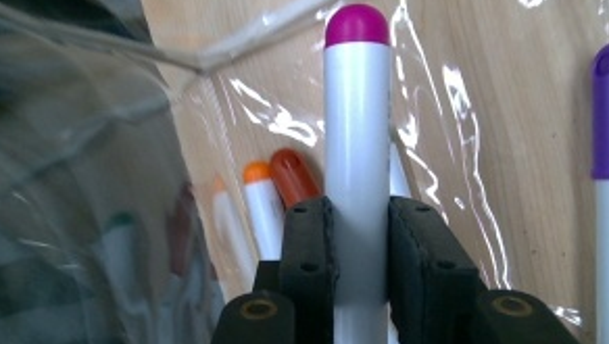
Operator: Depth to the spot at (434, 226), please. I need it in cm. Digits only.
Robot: 9.0
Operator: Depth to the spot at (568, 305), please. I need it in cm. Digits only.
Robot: 16.9
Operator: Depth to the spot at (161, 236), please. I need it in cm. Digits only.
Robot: 27.1
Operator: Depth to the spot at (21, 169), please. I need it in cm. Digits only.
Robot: 26.2
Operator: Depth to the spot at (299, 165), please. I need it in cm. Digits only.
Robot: 19.3
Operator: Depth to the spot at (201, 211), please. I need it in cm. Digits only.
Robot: 22.5
